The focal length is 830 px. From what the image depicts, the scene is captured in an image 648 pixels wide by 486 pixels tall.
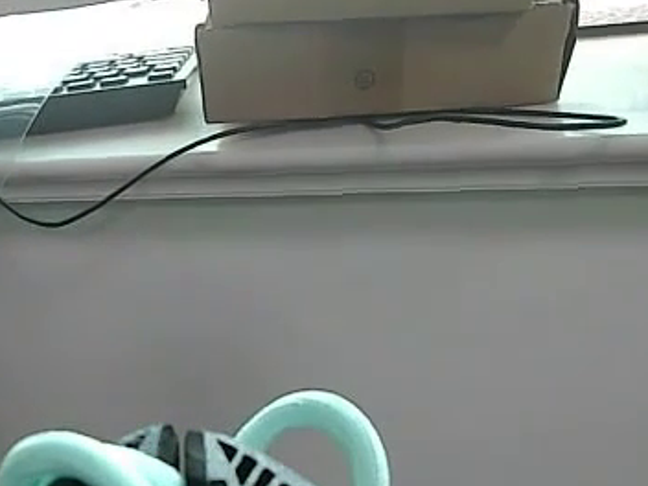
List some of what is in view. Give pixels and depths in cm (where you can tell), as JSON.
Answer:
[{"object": "keyboard", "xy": [107, 80], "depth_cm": 42.6}, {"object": "white wall", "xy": [372, 299], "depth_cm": 41.1}, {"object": "black cable", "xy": [127, 192]}]

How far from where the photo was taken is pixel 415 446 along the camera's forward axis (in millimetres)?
453

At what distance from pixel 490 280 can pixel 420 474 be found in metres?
0.13

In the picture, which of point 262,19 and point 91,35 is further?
point 91,35

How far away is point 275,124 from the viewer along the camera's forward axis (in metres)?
0.39

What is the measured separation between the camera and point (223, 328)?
43.6 cm

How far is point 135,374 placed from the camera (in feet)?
1.52

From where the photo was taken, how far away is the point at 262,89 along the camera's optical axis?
0.38 metres

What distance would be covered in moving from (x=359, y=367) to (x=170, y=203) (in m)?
0.13

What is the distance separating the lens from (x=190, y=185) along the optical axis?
387 mm

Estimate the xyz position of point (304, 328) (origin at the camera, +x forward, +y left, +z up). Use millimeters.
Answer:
(427, 10, -44)

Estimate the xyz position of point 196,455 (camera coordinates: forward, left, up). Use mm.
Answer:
(122, 19, -32)

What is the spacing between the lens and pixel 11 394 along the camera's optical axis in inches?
19.31

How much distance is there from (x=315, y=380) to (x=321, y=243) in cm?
8.5

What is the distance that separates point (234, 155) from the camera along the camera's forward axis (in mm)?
378

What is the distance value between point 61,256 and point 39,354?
76 millimetres

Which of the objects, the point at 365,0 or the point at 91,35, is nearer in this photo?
the point at 365,0
